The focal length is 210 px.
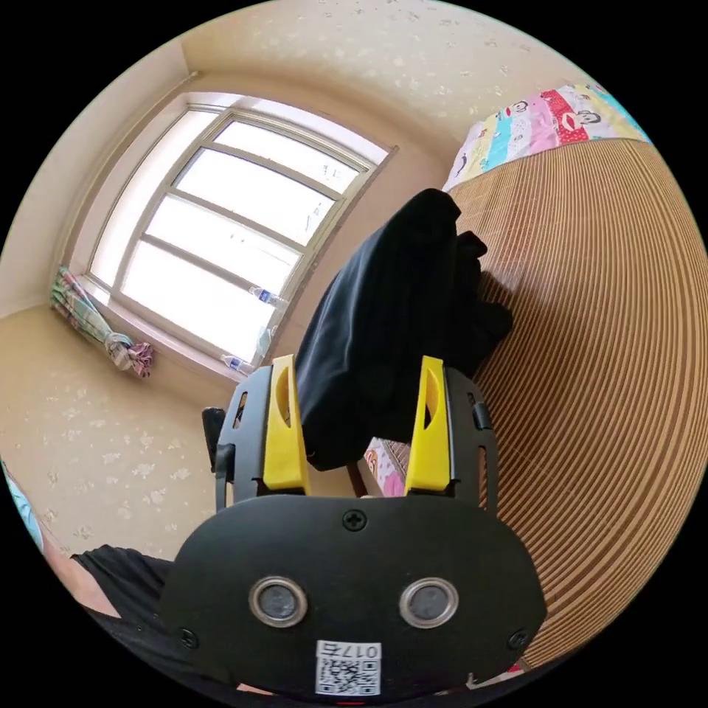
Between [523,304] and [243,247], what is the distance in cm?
141.0

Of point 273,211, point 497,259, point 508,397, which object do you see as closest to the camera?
point 508,397

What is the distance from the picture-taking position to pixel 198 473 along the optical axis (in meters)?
0.79

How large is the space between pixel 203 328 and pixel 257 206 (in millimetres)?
870

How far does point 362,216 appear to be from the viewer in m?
0.93

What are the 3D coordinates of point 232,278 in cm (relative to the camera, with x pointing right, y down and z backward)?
(-75.1, -52.3, -110.4)

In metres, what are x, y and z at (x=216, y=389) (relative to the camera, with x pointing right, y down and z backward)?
(-0.852, 0.166, -1.123)

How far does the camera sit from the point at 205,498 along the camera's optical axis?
0.70 m

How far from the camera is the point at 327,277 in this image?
1.01 meters

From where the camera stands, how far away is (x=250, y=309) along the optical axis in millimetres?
1185

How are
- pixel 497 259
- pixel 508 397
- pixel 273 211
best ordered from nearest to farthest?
pixel 508 397
pixel 497 259
pixel 273 211

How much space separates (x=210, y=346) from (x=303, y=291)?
746mm

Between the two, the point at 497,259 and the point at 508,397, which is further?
the point at 497,259

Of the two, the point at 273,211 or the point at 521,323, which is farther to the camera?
the point at 273,211

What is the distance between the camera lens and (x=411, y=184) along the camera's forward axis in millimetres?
905

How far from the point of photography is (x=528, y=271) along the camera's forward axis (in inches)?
8.44

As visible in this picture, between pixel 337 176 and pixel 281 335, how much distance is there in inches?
44.39

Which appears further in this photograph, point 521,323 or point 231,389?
point 231,389

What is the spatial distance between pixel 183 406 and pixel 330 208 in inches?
62.60

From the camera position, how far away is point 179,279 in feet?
3.39

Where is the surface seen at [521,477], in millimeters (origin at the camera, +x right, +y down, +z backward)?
(163, 111, -142)

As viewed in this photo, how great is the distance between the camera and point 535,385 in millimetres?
169

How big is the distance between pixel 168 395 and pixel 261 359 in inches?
29.23
